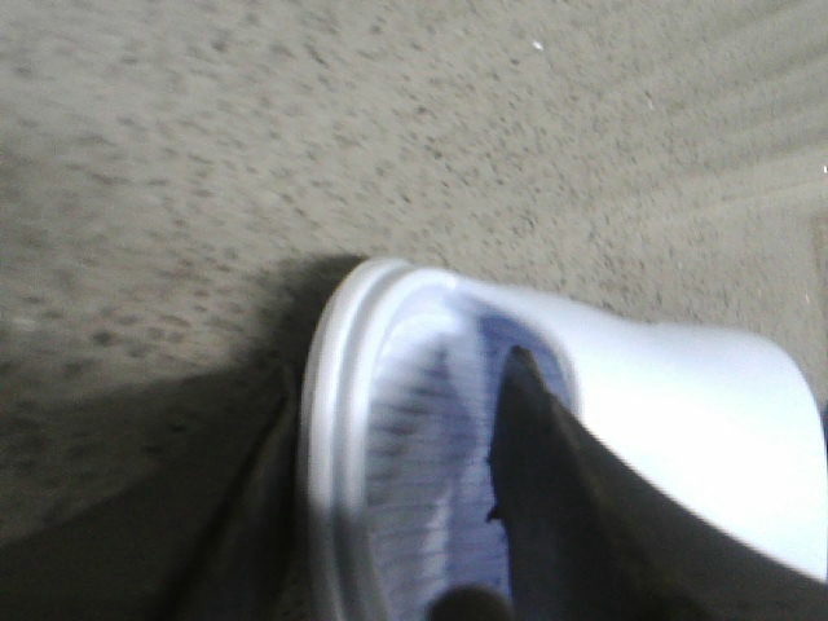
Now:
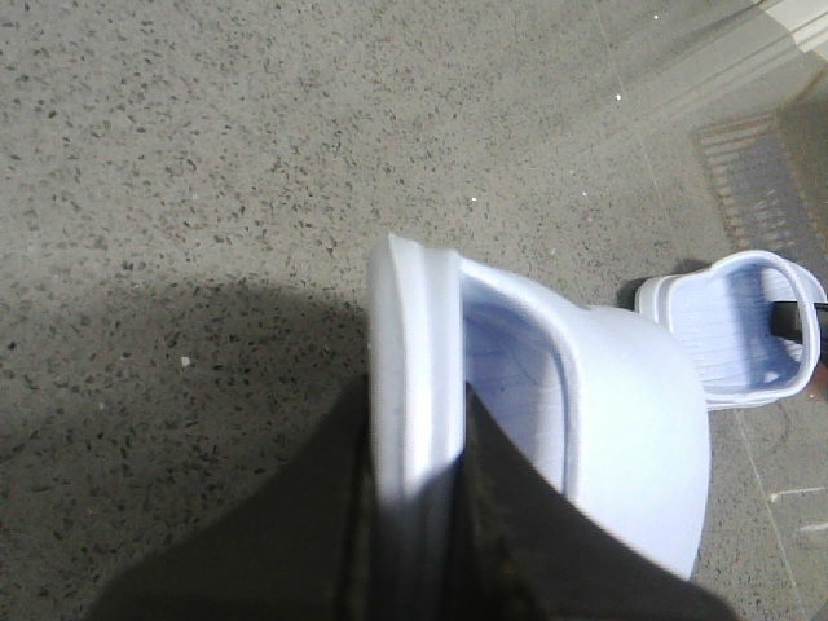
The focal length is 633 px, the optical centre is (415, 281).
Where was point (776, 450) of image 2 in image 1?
out of view
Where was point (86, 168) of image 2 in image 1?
[454, 217]
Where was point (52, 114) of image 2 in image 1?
[435, 151]
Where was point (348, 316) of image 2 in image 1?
hidden
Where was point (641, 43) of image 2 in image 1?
out of view
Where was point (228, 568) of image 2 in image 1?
on the gripper
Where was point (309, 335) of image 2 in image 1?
hidden
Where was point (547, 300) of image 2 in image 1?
moved
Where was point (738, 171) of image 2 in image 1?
out of view
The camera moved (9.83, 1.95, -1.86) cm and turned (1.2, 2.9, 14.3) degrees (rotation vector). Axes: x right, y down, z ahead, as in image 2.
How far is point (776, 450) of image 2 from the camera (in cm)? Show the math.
Match in image 1: out of view, so can't triangulate
Depth ≈ 44.9 cm
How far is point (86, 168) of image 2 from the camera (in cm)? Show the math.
Match in image 1: (454, 217)
Lens distortion: small
Without the rotation = (454, 217) rotated by (-1.2, -2.9, -14.3) degrees = (407, 227)
Shift in x = 407 - 86 = 321 px
Pixels from centre = 407 - 415 = -8 px
Depth = (focal length * move right - pixels from centre * move ahead) / shift = (633 * 9.83 - (-8) * (-1.86)) / 321 = (6222.39 - 14.88) / 321 = 6207.51 / 321 = 19.3 cm
